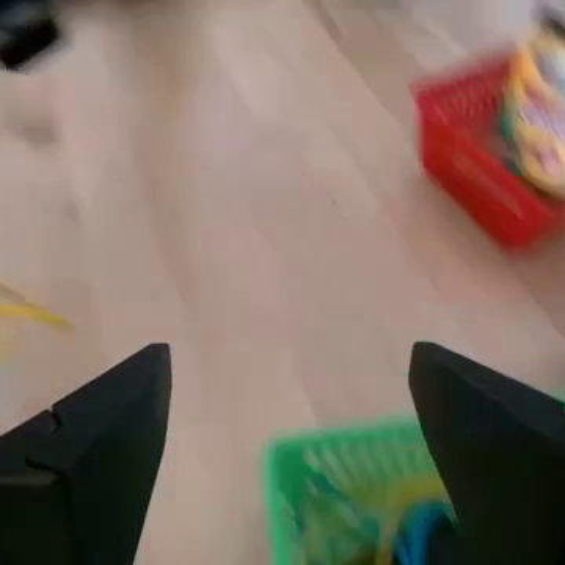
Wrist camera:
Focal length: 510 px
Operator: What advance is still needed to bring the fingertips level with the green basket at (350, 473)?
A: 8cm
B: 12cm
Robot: A
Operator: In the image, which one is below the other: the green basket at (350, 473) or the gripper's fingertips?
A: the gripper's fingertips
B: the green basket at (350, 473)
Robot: B
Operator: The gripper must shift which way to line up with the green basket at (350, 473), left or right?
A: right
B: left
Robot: A
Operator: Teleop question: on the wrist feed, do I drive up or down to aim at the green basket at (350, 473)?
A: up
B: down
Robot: B
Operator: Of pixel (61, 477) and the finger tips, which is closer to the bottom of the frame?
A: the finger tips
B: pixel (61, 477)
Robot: B
